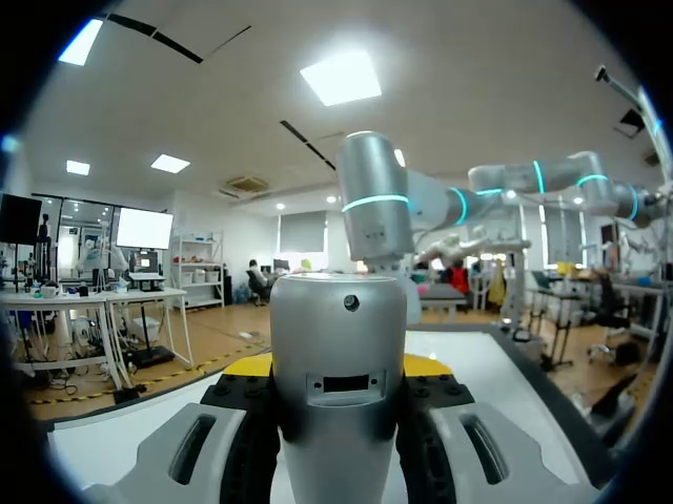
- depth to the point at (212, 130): 210 centimetres
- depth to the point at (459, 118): 192 centimetres
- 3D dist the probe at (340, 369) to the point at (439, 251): 181 centimetres
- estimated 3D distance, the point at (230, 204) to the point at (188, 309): 277 centimetres
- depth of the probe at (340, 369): 7 centimetres
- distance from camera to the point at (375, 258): 30 centimetres
